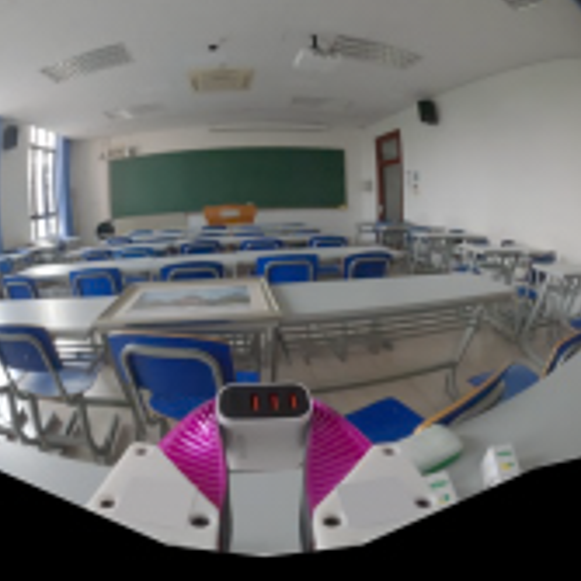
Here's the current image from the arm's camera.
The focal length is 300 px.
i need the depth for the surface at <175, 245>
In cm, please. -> Roughly 261.1 cm from the viewpoint.
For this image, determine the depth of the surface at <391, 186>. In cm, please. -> 612.9 cm.
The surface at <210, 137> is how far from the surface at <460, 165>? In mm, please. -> Around 5155 mm, point to point.
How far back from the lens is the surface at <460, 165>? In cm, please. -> It's roughly 392.3 cm from the lens.
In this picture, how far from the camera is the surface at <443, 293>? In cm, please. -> Looks like 116.2 cm.
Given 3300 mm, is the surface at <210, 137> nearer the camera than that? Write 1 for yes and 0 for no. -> 0
